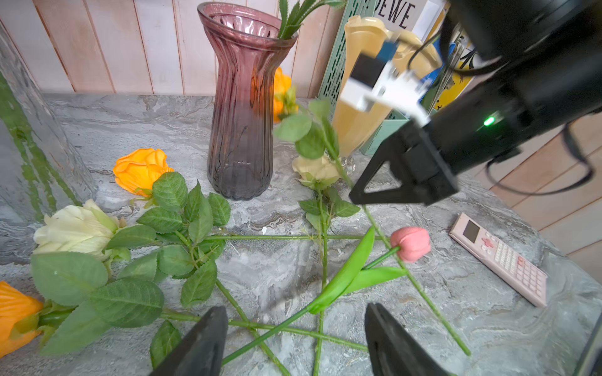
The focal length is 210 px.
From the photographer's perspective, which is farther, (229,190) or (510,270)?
(510,270)

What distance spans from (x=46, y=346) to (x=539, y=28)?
392 mm

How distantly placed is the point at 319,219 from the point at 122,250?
0.245m

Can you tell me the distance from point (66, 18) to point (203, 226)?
16.89 inches

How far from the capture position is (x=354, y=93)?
19.4cm

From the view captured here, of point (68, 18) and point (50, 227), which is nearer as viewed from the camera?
point (50, 227)

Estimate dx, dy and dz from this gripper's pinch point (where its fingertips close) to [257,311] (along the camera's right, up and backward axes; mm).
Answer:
(-44, -78, -147)

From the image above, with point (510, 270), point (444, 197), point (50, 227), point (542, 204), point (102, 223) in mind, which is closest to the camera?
point (444, 197)

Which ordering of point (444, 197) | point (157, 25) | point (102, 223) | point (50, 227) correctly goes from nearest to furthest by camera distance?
point (444, 197) → point (50, 227) → point (102, 223) → point (157, 25)

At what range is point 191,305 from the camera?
0.217 meters

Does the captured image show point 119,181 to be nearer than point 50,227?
No

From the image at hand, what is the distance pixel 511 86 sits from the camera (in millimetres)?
146

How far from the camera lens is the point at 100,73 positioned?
1.378 ft

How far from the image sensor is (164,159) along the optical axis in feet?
0.968

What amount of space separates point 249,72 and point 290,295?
240 millimetres

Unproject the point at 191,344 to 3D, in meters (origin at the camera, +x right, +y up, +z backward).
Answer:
(-0.035, -0.047, -0.070)

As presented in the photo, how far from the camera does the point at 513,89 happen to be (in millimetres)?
145

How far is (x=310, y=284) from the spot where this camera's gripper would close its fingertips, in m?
0.192

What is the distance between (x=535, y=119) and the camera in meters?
0.140

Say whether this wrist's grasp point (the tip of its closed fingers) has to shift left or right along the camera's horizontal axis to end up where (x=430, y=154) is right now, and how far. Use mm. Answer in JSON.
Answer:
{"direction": "right", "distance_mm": 107}

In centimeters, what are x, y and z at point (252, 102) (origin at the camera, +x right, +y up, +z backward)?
(-4.8, 9.3, -23.6)

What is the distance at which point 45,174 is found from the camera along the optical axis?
0.217m

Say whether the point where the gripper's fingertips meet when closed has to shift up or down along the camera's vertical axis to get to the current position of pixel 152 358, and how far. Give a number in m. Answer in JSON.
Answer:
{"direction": "down", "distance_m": 0.089}

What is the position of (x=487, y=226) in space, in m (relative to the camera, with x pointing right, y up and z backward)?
(0.413, -0.069, -0.452)

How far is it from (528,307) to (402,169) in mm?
374

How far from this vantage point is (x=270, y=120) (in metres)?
0.274

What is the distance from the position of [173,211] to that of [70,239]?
93mm
